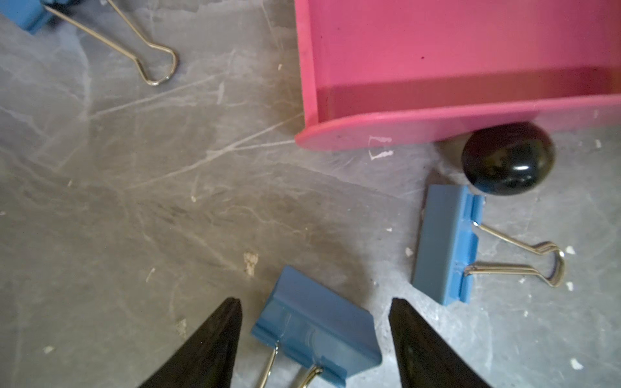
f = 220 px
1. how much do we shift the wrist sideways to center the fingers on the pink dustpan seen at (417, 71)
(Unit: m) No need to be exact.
0.05 to the right
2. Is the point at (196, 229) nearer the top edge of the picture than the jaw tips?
yes
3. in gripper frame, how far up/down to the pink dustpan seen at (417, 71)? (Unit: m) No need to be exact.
0.09 up
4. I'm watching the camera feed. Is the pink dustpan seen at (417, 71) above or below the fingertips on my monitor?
above
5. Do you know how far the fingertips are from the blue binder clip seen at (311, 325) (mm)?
6
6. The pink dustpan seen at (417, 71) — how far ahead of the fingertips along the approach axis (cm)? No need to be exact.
6
